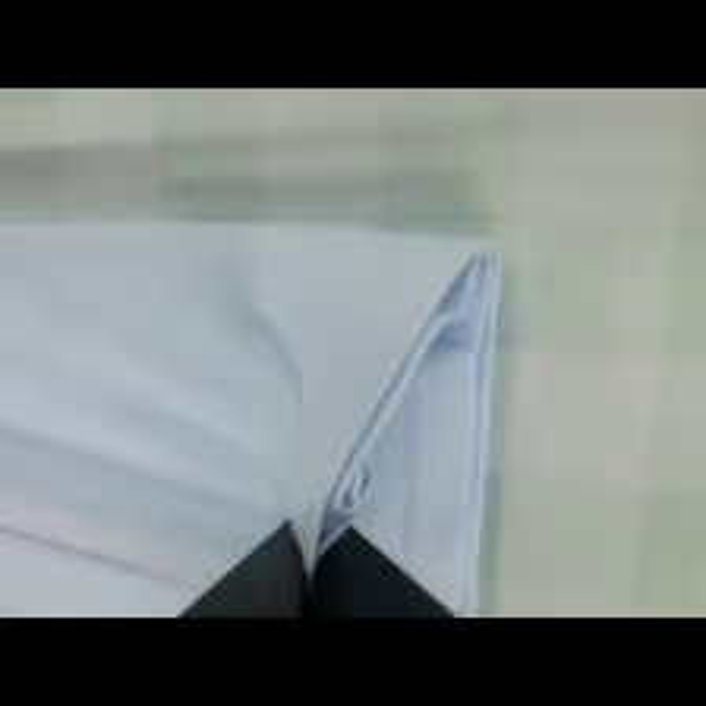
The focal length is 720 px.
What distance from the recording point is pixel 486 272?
207 mm

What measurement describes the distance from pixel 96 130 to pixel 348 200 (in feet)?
0.310

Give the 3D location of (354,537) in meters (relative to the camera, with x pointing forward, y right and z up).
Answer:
(0.175, 0.012, -0.035)

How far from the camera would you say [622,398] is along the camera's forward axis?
0.669ft

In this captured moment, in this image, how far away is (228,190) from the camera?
234 mm

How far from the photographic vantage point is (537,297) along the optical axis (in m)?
0.205

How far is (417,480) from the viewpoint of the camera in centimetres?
22.7

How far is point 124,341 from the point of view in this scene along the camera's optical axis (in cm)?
24.6

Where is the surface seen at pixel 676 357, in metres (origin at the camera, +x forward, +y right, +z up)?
(0.195, 0.099, 0.009)

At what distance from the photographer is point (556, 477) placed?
21.9 cm

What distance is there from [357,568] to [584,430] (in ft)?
0.311

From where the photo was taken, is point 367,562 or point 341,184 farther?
point 341,184

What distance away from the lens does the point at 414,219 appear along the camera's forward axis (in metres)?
0.212

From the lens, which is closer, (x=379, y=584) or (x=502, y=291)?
(x=379, y=584)

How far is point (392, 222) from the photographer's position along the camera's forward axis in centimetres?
21.6

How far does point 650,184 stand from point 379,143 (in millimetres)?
73

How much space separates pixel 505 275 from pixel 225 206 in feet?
0.305

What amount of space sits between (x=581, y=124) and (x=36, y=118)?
18.2 centimetres

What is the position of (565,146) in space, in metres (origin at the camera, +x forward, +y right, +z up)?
(0.190, 0.068, 0.065)

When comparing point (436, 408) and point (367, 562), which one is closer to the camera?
point (367, 562)

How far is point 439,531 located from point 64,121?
0.619 ft
